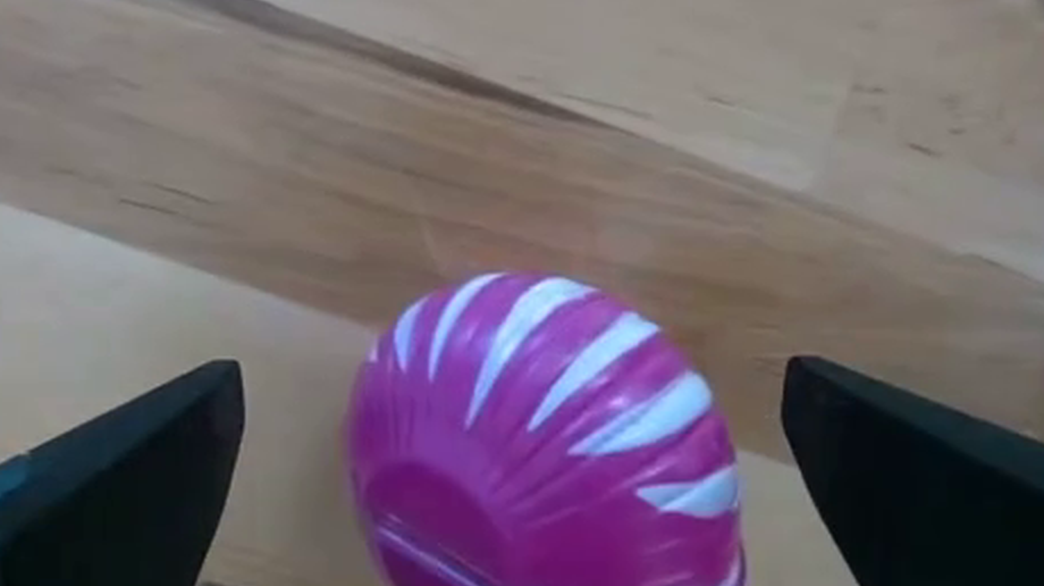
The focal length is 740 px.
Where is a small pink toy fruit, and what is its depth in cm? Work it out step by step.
Position in the image: (545, 487)
Edge pixels: (352, 472), (734, 472)
Apparent size = 734 − 352 = 382 px
True size ≈ 4.4 cm
Depth = focal length × true size / apparent size = 740 × 4.4 / 382 = 8.5 cm
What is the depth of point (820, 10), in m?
0.11
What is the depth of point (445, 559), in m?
0.08
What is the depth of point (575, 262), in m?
0.12
